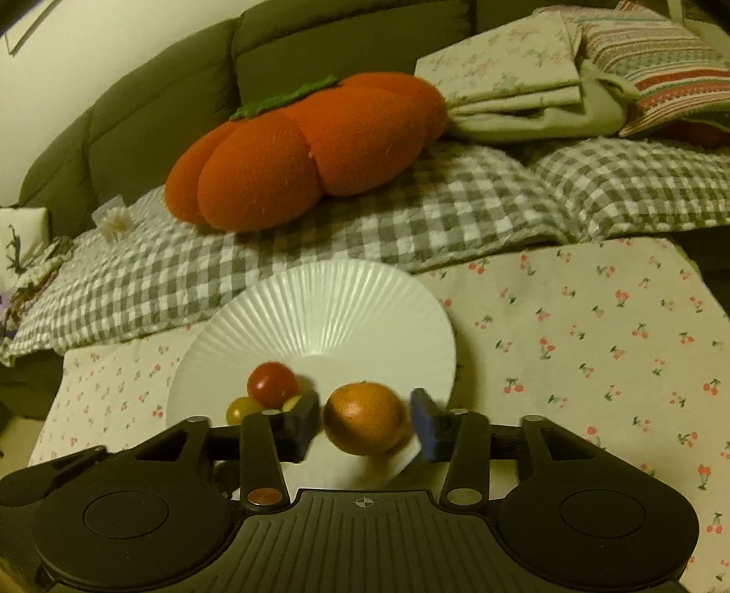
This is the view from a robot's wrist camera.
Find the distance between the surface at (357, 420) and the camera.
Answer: about 5.0 in
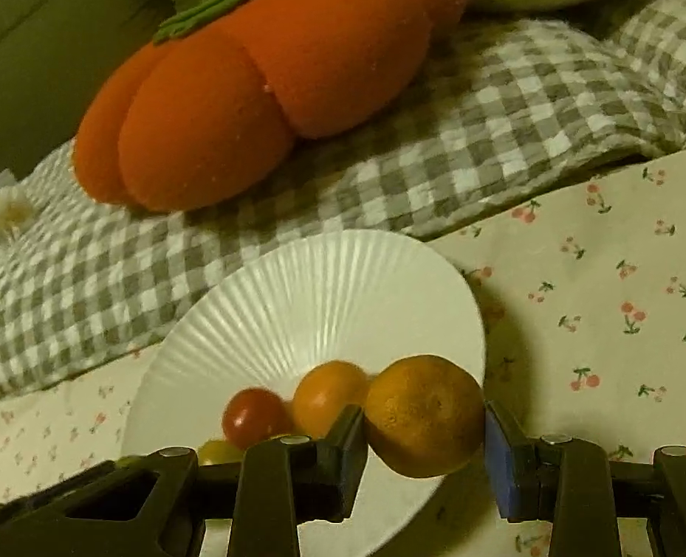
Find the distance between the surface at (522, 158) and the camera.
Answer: about 12.4 in
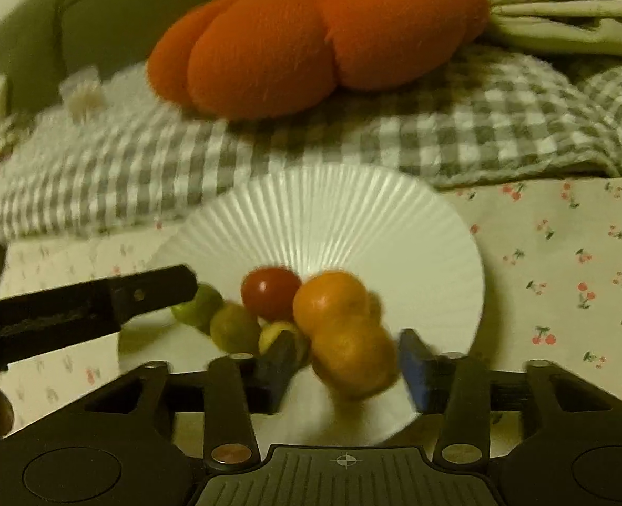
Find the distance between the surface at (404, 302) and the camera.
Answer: about 8.0 in
